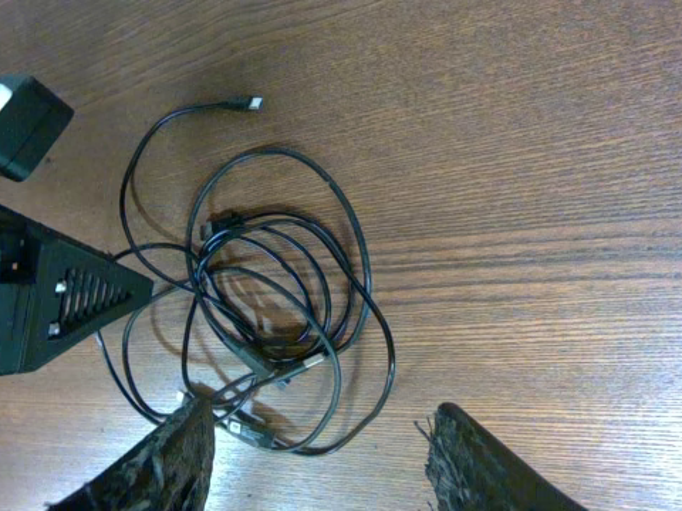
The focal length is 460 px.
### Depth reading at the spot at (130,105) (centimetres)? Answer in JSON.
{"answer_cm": 32.6}

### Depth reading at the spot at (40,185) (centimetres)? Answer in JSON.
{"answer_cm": 37.1}

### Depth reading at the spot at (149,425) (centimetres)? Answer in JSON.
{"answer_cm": 36.0}

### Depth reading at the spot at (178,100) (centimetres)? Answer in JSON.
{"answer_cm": 31.0}

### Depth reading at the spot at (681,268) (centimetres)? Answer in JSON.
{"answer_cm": 21.8}

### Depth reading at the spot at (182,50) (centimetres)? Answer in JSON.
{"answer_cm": 30.4}

